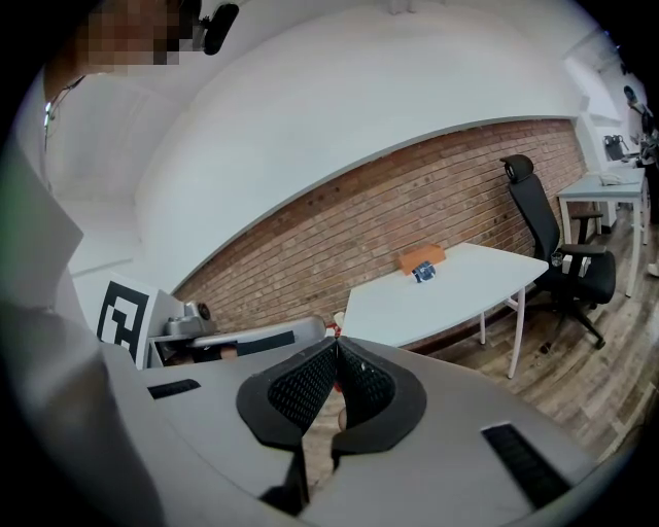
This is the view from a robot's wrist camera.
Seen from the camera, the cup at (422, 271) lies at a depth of 0.636 m.
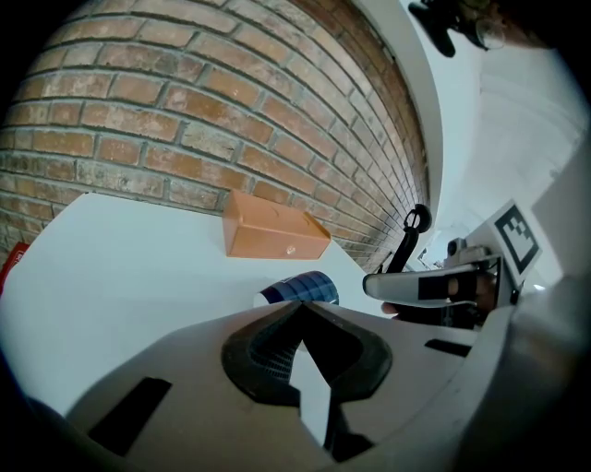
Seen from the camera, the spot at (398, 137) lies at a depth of 0.436 m.
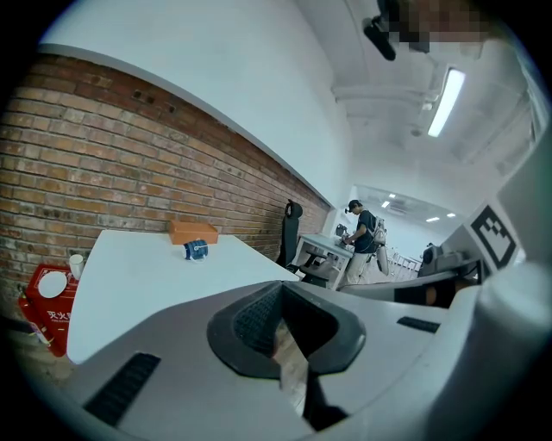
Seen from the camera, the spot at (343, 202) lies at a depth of 2.816 m.
